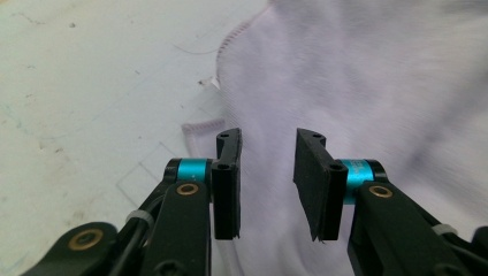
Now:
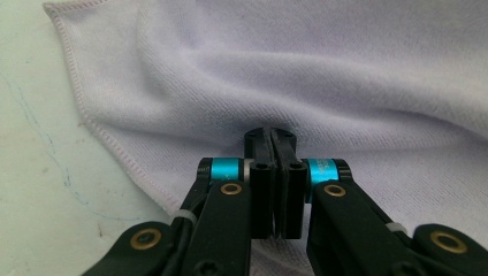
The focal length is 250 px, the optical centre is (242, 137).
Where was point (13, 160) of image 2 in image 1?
out of view
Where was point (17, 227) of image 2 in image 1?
out of view
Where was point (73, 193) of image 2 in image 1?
[23, 130]
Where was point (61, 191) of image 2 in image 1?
[15, 130]
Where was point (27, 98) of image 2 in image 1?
out of view
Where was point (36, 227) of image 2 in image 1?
out of view
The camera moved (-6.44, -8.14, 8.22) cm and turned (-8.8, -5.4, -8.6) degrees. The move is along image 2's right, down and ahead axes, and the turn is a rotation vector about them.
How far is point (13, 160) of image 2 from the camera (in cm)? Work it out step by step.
In image 1: out of view, so can't triangulate
Estimated depth: about 11.6 cm
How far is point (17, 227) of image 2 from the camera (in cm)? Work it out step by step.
In image 1: out of view, so can't triangulate
Estimated depth: about 10.5 cm
